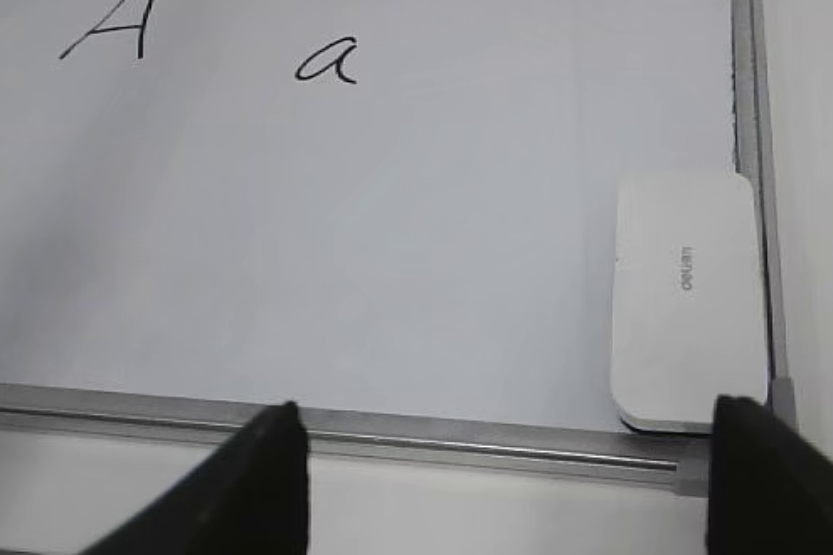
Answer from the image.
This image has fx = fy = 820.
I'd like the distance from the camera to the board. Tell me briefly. The scene depth at the board is 45.5 centimeters.
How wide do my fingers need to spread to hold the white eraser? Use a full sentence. Side to side, the width of the white eraser is about 6.2 centimeters.
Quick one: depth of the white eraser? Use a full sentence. Measured from the camera, the white eraser is 34.5 centimeters away.
